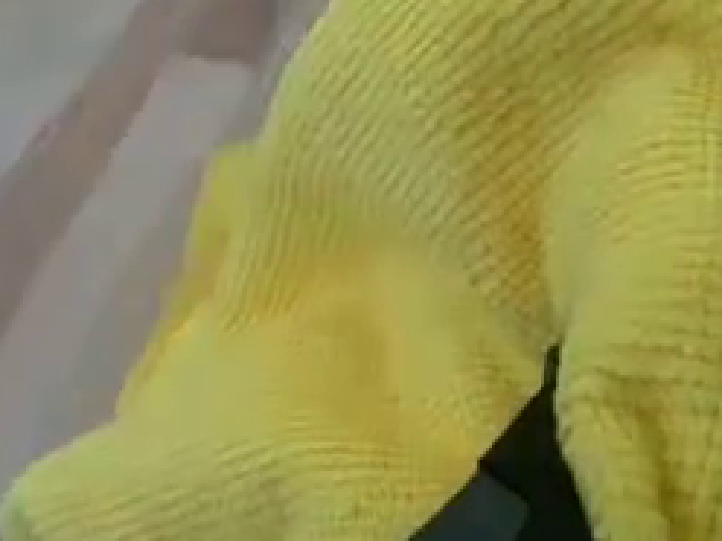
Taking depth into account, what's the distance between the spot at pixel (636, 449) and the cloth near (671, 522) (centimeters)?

About 0.7 cm apart.

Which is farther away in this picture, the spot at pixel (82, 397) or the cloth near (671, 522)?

the spot at pixel (82, 397)

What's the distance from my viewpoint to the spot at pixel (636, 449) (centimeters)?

Its depth is about 7.4 cm.

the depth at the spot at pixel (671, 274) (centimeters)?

8.4 cm, roughly.

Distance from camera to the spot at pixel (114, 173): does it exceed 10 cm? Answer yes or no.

Yes

